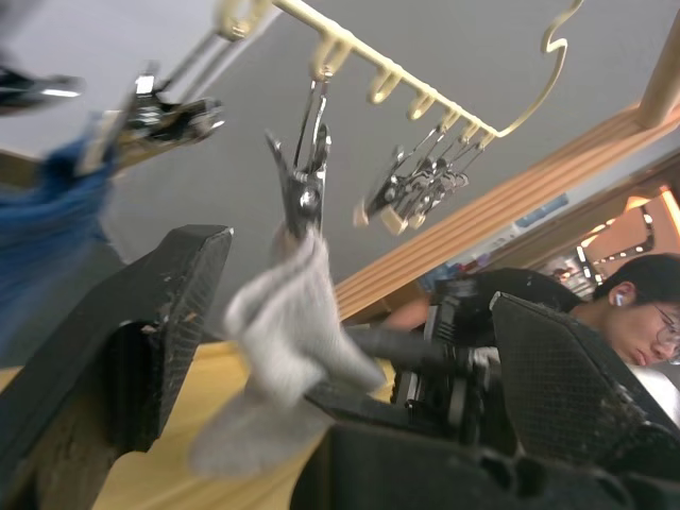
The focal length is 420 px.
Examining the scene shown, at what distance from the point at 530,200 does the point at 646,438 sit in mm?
554

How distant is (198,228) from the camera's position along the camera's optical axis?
92mm

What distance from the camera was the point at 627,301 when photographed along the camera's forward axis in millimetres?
837

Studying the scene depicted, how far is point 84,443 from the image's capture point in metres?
0.059

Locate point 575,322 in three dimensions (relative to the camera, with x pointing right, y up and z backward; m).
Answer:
(0.047, -0.014, -0.084)

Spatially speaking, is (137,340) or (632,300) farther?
(632,300)

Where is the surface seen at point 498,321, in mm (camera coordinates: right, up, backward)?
(41, -18, -109)

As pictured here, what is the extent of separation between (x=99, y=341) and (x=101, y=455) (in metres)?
0.020

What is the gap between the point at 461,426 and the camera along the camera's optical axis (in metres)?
0.170

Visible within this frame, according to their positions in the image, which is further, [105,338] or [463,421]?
[463,421]

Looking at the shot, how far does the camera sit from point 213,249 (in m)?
0.084

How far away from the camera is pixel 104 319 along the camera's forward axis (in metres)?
0.061

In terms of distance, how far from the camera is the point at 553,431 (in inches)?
3.12

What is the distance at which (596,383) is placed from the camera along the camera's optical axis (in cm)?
7.1

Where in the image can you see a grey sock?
[282,361]

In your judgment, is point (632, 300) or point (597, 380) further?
point (632, 300)

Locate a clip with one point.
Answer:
(305, 180)

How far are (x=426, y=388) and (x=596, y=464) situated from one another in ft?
0.369

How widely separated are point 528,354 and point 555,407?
0.015 m
